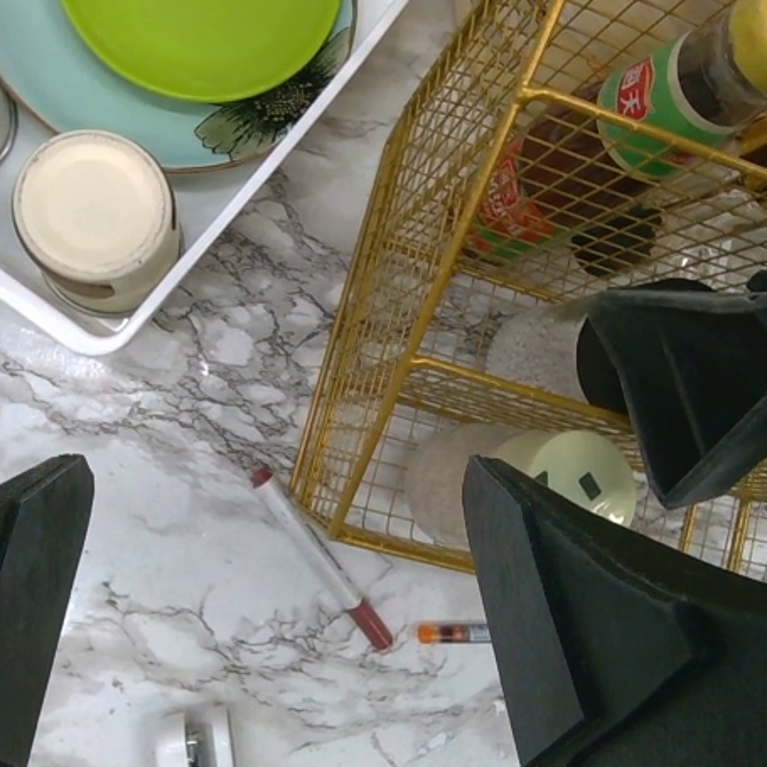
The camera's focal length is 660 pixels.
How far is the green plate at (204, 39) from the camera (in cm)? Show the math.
Physical size ≈ 12.5 cm
Edge pixels: (85, 39), (326, 39)
Size in pixels = 326 - 85 = 241 px
Depth = focal length * physical size / size in pixels = 660 * 12.5 / 241 = 34.2 cm
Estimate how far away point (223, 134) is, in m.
0.358
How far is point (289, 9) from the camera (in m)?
0.359
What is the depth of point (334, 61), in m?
0.357
